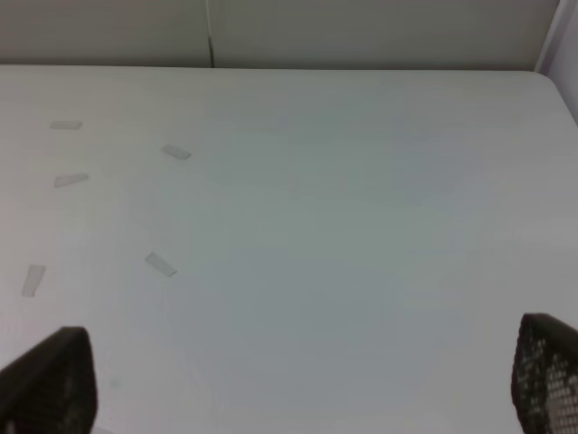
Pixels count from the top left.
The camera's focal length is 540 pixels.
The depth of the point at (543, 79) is 68cm.
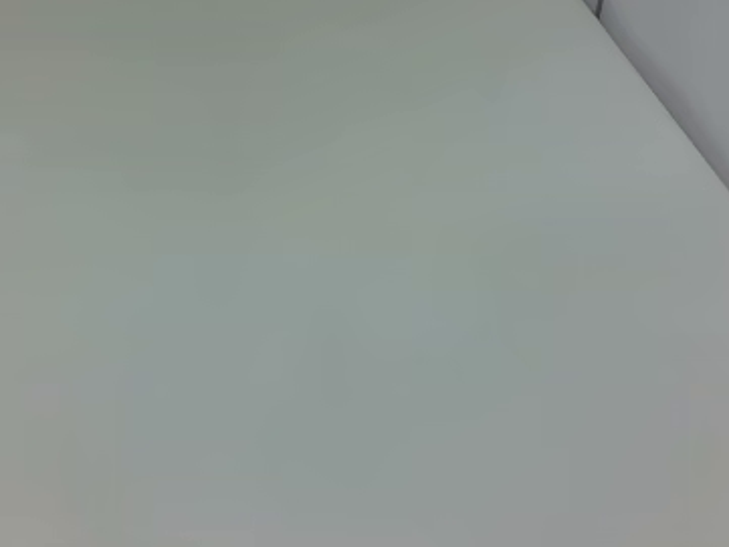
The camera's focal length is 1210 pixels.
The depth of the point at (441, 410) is 45cm.
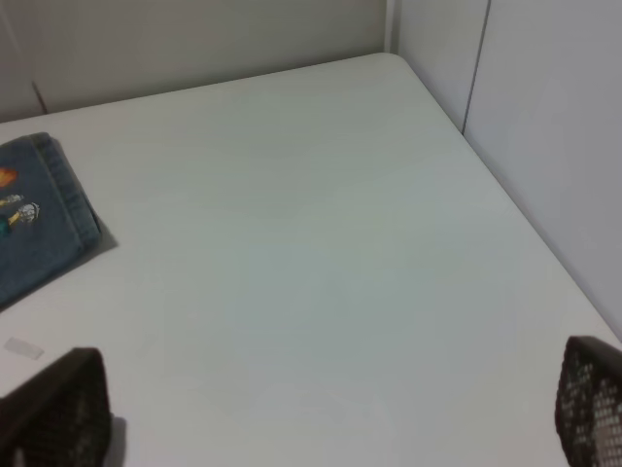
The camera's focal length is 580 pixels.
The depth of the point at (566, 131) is 46cm.
